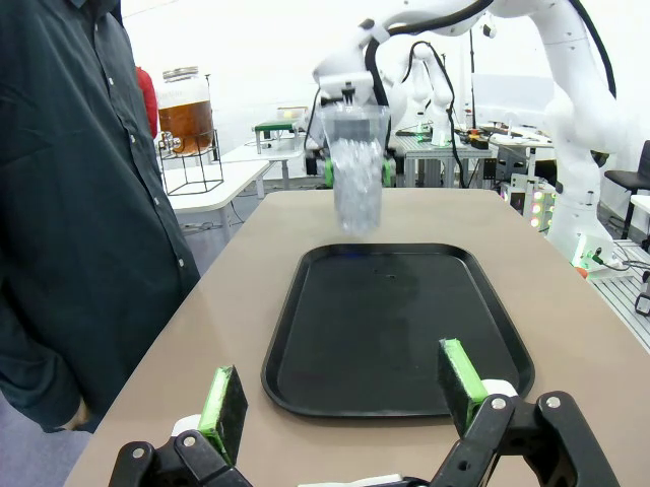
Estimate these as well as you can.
Which one is farther, camera-wise: the point at column 546, row 169 or the point at column 530, row 89? Answer: The point at column 546, row 169
Which one is farther, camera-wise: the point at column 222, row 113 or the point at column 577, row 425? Answer: The point at column 222, row 113
Which one is farther, camera-wise: the point at column 169, row 287 or the point at column 618, row 351? Answer: The point at column 169, row 287
camera to the point at column 437, row 458 distance pls
Report lengths in metres. Answer: 0.250 meters
Distance, the point at column 546, row 169 to the point at column 618, row 351? Report lengths in metres. Answer: 3.007 meters
